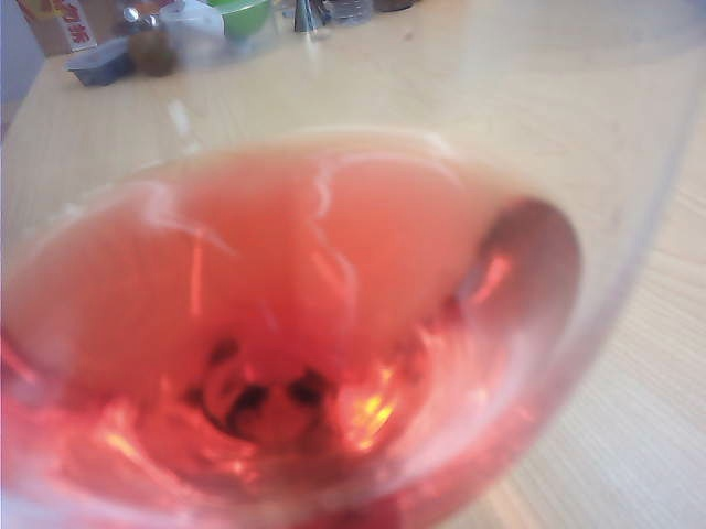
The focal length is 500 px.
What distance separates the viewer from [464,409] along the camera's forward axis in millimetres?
205

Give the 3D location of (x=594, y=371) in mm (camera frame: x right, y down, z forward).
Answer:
(96, 45, 207)

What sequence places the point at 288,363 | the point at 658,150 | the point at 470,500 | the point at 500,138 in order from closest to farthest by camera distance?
the point at 470,500, the point at 288,363, the point at 658,150, the point at 500,138

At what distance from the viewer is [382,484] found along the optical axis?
0.18 meters

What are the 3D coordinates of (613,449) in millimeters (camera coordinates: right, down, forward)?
(90, 66, 179)

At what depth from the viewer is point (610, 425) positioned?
186 mm

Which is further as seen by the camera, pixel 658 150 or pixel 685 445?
pixel 658 150

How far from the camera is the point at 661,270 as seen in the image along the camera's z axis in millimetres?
249

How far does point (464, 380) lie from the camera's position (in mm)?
217

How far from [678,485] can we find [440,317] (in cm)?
11.6

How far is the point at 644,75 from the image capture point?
45.4 cm

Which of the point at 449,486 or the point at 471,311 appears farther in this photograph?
the point at 471,311

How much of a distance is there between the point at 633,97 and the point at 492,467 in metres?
0.37

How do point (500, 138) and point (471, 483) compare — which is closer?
point (471, 483)

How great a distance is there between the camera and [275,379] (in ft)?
0.77

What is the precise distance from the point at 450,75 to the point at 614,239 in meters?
0.34

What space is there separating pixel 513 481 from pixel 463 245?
0.15m

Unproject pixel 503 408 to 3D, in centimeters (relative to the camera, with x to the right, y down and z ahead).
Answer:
(5.8, 5.9, 20.3)

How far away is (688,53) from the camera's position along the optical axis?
478 mm

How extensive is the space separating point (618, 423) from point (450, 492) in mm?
67

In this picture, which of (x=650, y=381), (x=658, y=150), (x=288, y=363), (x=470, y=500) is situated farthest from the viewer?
(x=658, y=150)

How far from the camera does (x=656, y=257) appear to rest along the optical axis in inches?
10.12

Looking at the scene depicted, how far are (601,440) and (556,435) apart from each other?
1.5 centimetres
